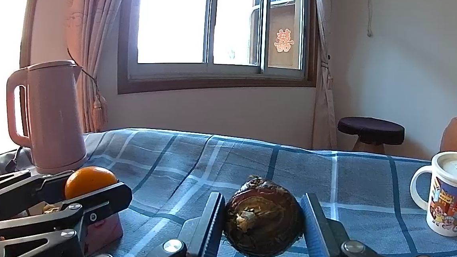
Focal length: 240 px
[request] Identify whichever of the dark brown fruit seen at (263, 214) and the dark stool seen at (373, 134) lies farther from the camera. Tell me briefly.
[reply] The dark stool, by depth.
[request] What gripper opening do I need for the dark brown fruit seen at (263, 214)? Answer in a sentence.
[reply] That'd be about 37 millimeters.
